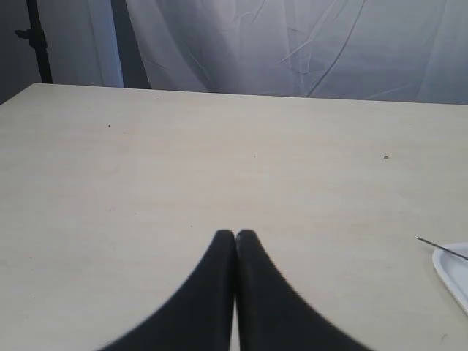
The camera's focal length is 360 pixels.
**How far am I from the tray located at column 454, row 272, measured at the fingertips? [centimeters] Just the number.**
30.4

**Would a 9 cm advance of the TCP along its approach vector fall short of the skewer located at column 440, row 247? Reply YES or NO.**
YES

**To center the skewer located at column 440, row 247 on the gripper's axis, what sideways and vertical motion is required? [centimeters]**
19.8 to the right, 13.0 down

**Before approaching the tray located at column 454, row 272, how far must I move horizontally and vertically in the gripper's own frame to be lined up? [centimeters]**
20.2 to the right, 14.3 down

